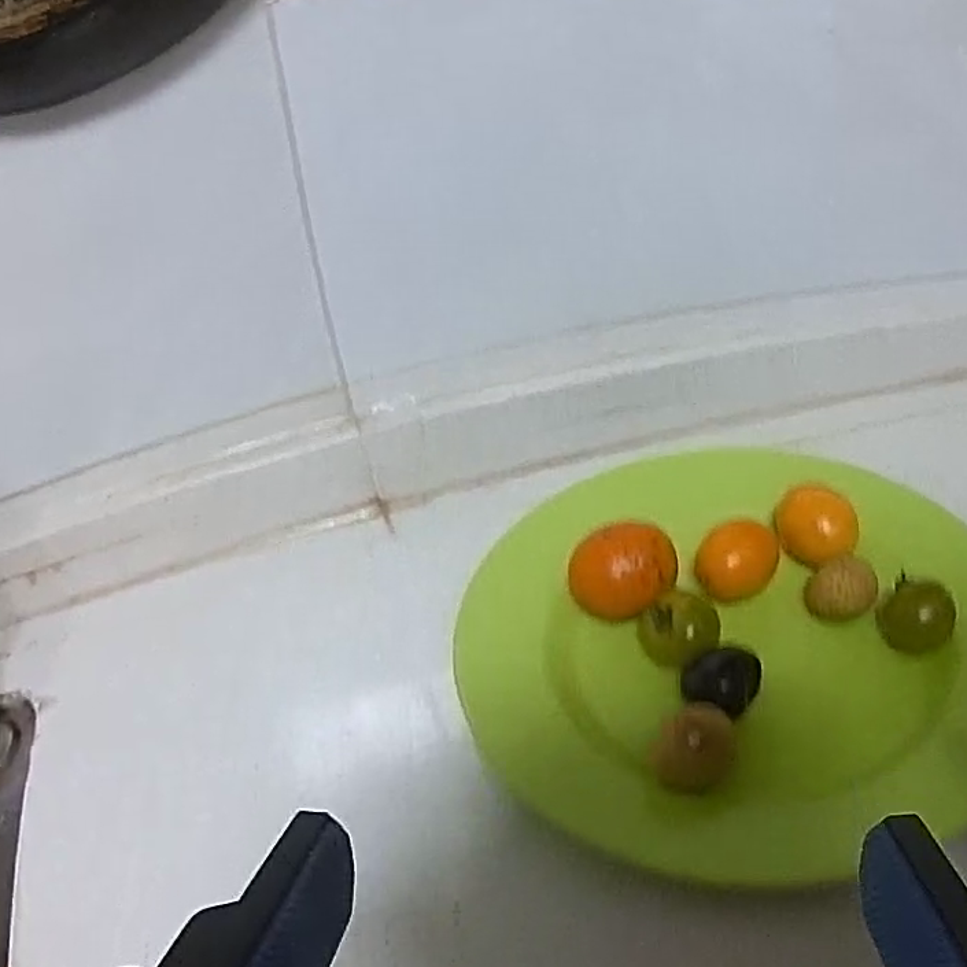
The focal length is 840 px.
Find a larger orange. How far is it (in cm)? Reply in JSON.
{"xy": [627, 563], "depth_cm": 30.1}
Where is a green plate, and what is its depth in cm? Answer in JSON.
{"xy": [856, 730], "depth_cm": 27.6}
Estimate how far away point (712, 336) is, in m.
0.409
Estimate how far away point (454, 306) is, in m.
0.356
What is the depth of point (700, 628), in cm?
28.9
